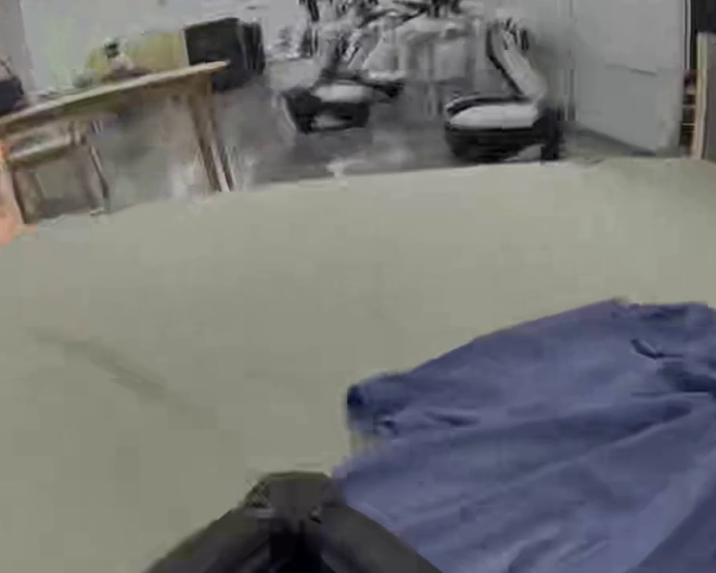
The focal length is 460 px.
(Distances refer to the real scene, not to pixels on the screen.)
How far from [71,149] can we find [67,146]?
0.033m

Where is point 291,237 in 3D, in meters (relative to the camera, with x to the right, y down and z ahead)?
(-0.116, -0.086, 0.793)

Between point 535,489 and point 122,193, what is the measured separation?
3246 mm

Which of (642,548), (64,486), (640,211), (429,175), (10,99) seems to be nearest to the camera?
(642,548)

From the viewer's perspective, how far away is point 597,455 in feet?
1.111

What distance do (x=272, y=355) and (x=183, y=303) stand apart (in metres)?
0.198

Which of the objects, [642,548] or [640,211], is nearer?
[642,548]

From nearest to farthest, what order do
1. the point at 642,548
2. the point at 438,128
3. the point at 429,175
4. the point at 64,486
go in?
the point at 642,548 < the point at 64,486 < the point at 429,175 < the point at 438,128

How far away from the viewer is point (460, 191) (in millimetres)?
943

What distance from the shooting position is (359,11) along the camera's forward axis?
10.798 ft

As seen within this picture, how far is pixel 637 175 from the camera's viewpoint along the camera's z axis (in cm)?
98.8

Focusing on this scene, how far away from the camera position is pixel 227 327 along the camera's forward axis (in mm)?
565

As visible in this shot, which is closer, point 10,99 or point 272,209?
point 272,209

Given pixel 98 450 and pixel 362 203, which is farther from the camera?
pixel 362 203

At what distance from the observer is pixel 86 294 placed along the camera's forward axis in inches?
26.22

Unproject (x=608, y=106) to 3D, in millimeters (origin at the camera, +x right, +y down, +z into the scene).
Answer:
(1766, -1214, 2746)

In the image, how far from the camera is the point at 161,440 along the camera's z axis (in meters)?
0.398

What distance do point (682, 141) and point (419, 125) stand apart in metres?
2.033

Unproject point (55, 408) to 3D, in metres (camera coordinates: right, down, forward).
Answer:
(-0.340, 0.143, 0.434)

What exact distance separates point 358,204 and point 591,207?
0.467 meters

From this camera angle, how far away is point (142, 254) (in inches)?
31.05

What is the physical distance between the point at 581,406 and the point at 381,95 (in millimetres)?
4710

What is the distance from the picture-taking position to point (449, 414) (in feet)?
1.264
